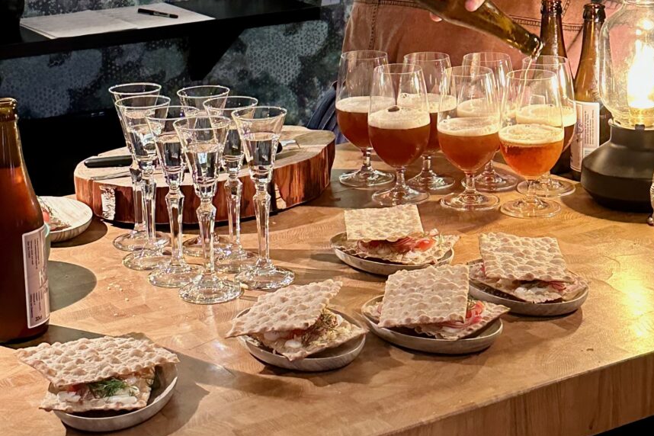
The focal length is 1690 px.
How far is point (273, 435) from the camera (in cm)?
138.0
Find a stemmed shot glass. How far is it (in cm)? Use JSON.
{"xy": [204, 184], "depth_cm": 162.2}
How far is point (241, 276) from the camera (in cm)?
168.0
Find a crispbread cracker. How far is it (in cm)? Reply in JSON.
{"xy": [94, 359], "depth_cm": 143.1}
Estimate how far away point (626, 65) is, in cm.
186.6
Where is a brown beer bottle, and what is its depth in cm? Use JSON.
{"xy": [589, 91], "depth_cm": 204.8}
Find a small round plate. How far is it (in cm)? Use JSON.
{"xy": [434, 343], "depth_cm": 149.6}
